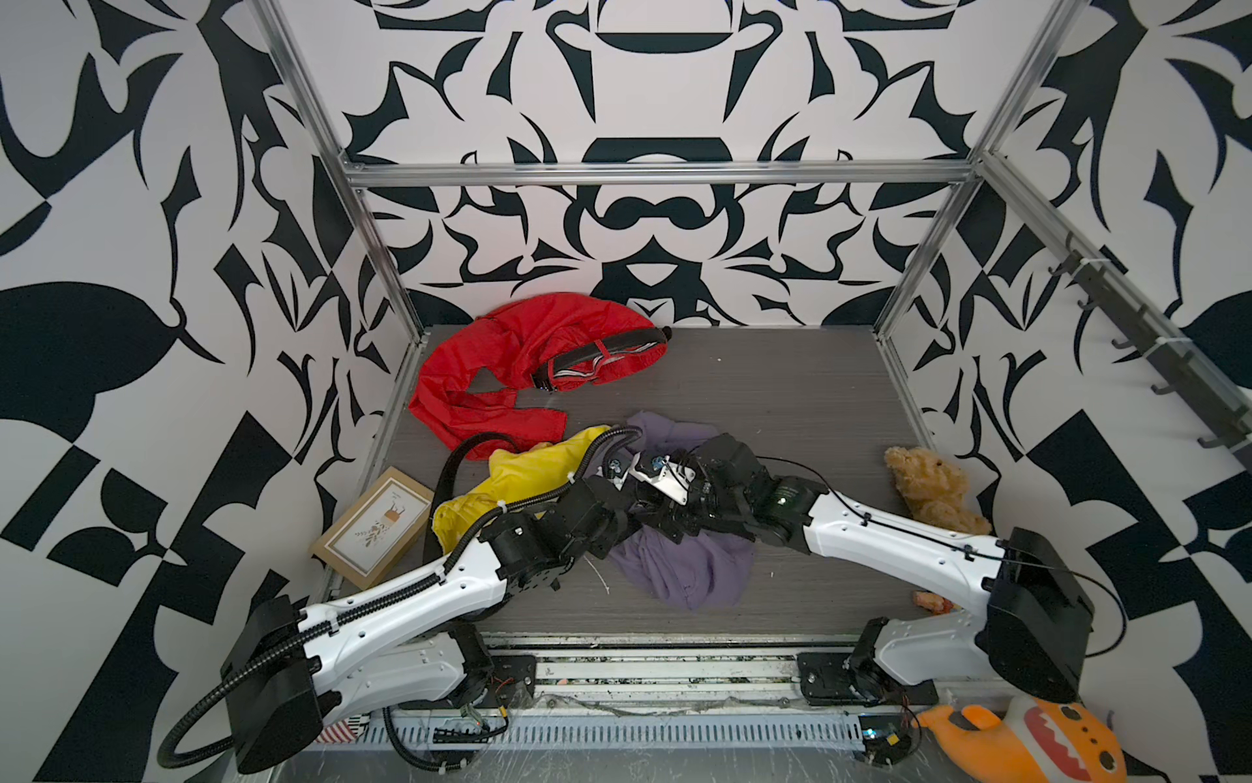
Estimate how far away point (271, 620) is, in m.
0.420
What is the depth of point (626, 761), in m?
0.695
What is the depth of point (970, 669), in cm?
52.2
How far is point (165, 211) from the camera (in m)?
0.591
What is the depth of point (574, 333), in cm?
105.7
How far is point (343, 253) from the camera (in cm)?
96.8
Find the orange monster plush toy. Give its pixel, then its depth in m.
(1032, 740), 0.649 m
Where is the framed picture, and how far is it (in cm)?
(372, 531), 89.5 cm
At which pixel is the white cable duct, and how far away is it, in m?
(596, 731), 0.717 m
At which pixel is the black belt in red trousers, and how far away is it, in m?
(543, 378), 1.037 m
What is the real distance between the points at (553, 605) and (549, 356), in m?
0.481
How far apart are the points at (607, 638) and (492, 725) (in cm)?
20.3
